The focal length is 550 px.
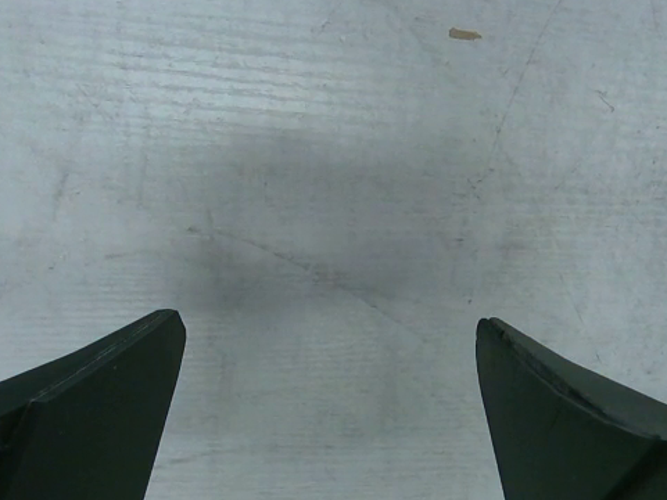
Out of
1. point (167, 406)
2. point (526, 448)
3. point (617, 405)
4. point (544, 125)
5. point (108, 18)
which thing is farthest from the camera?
point (544, 125)

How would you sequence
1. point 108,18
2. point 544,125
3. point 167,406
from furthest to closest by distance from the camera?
point 544,125 > point 108,18 > point 167,406

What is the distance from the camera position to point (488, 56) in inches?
8.07

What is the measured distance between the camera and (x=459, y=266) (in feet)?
0.72

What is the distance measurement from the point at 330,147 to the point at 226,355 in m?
0.09

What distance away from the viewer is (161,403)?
135 mm

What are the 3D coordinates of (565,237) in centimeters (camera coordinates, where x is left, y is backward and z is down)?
(-9.6, -22.4, -0.5)

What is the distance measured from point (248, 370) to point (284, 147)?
89 millimetres

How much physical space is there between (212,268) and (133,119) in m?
0.06

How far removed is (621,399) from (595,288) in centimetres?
15.9

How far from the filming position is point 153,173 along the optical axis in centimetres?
19.8

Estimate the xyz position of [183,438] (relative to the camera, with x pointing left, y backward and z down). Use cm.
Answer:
(6.1, -22.0, 7.7)

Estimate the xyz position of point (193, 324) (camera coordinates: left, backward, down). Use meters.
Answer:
(0.054, -0.211, 0.029)

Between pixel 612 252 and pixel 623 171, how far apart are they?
0.03 meters

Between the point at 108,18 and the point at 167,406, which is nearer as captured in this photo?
the point at 167,406

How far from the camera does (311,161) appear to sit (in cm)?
20.5

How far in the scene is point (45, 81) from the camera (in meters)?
0.19

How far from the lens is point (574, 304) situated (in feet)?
0.76

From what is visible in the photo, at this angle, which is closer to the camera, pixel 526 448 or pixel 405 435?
pixel 526 448

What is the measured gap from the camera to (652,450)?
62 millimetres

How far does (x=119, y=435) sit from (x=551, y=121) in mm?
187

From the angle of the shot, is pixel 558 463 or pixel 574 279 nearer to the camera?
pixel 558 463

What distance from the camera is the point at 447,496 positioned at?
242 millimetres
